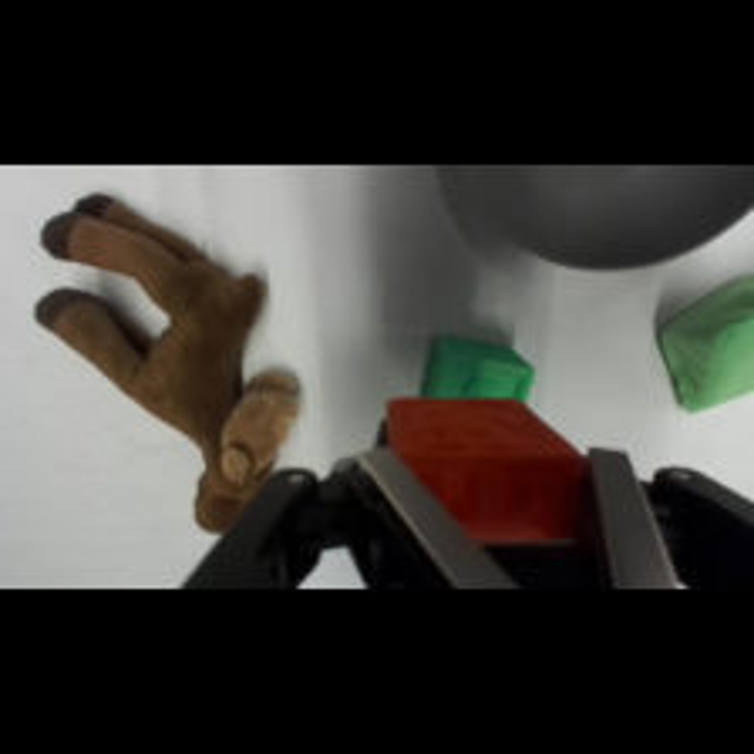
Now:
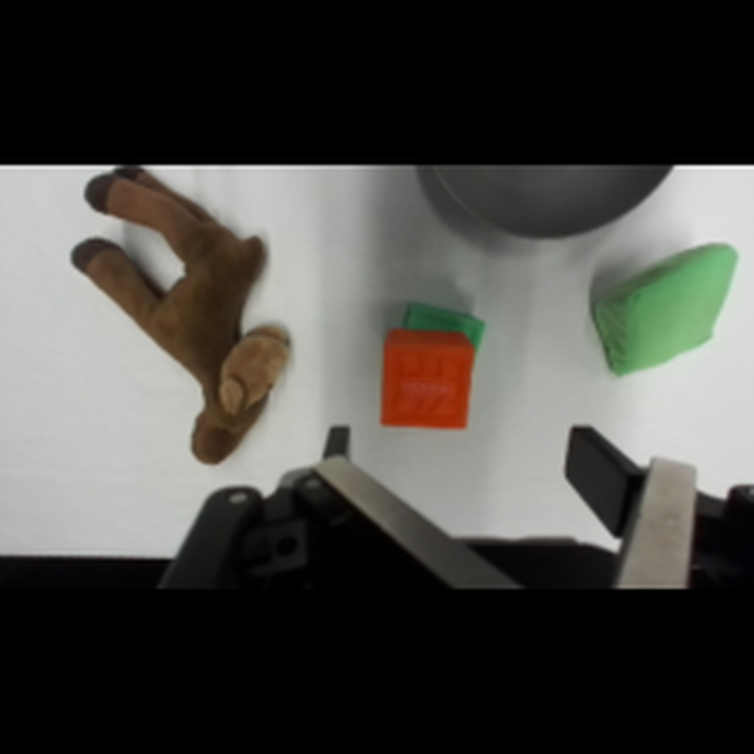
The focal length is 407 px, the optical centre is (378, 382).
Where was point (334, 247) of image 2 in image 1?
[345, 277]
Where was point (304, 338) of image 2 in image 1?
[313, 381]
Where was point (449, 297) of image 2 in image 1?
[484, 330]
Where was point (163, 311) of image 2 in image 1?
[147, 373]
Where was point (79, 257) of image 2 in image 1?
[43, 314]
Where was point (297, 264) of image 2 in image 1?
[303, 299]
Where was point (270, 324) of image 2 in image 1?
[276, 369]
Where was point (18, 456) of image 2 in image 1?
[11, 519]
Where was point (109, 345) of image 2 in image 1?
[95, 399]
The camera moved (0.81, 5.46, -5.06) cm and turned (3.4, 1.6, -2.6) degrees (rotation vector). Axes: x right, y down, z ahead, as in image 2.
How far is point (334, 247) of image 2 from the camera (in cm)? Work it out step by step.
In image 1: (345, 277)
Lens distortion: small
With the camera's turn undone = (345, 277) rotated by (-3.4, -1.6, 2.6) degrees = (338, 301)
Disparity in y = 301 - 247 = 54 px
Pixels from centre = 301 - 382 = -81 px
Depth = (focal length * move down - pixels from centre * move ahead) / disparity = (407 * 5.46 - (-81) * (-5.06)) / 54 = (2222.22 - 409.86) / 54 = 1812.36 / 54 = 33.6 cm
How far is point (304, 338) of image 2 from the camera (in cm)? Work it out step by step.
In image 1: (313, 381)
Lens distortion: small
With the camera's turn undone = (313, 381) rotated by (-3.4, -1.6, 2.6) degrees = (301, 402)
Disparity in y = 402 - 338 = 64 px
Pixels from centre = 402 - 382 = 20 px
Depth = (focal length * move down - pixels from centre * move ahead) / disparity = (407 * 5.46 - 20 * (-5.06)) / 64 = (2222.22 - (-101.2)) / 64 = 2323.42 / 64 = 36.3 cm
